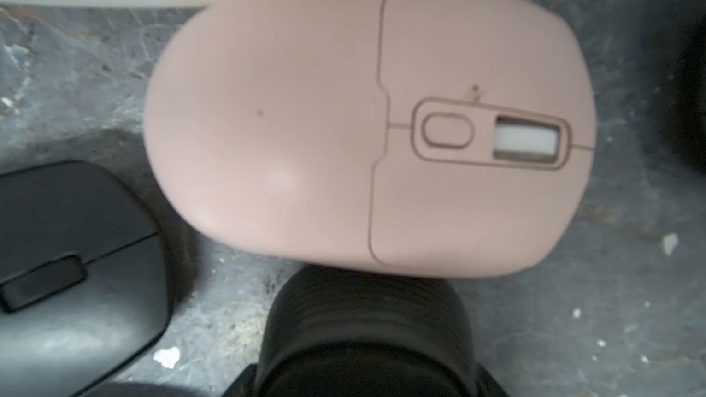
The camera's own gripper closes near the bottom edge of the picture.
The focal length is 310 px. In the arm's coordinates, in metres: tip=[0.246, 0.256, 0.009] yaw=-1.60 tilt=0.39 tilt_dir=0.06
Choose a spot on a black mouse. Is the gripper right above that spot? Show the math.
Black mouse: at (59, 305)
Spot straight below the gripper: (372, 375)
Gap right in the image ≈ -0.075 m
Gap up in the image ≈ 0.029 m
Image right, in the arm's axes = (cos(yaw), sin(yaw)) = (cos(-1.60), sin(-1.60)) = (-0.029, -1.000)
Image up, in the arm's axes = (-sin(yaw), cos(yaw)) = (1.000, -0.029)
Move = gap right × image right + gap up × image up = -0.075 × (-0.029, -1.000) + 0.029 × (1.000, -0.029) = (0.031, 0.074) m
Target = tip + move = (0.246, 0.256) + (0.031, 0.074) = (0.277, 0.330) m
Length of the move = √(0.031² + 0.074²) = 0.080 m
Lined up (within 0.02 m)? 0.080 ≥ 0.02, so no
